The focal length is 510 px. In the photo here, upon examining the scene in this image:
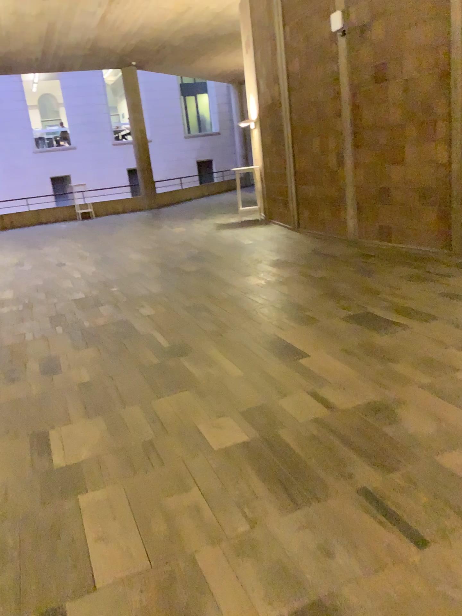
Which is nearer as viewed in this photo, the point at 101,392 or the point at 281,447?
the point at 281,447

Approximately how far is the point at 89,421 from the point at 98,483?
0.67 m

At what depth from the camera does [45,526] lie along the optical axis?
218 centimetres

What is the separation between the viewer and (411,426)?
2.61 metres

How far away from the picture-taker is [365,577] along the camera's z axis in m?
1.73

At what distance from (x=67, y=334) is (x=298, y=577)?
355cm

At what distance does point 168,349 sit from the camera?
409 cm

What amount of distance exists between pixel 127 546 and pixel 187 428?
89 cm

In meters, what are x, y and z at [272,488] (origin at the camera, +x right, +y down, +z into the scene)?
(0.18, 0.82, 2.25)

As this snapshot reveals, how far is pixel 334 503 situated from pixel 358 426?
626 mm

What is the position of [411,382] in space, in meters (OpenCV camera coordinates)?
(1.09, 0.49, 3.08)

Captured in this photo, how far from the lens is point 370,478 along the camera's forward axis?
87.8 inches

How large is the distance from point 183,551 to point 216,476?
46 centimetres

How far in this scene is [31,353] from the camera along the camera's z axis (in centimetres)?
436

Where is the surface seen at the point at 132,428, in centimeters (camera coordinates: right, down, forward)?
(-56, 73, 293)

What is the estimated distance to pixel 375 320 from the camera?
4250mm

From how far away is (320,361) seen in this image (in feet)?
11.6

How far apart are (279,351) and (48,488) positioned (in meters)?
1.88

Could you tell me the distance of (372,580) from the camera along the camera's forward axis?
1.72 meters
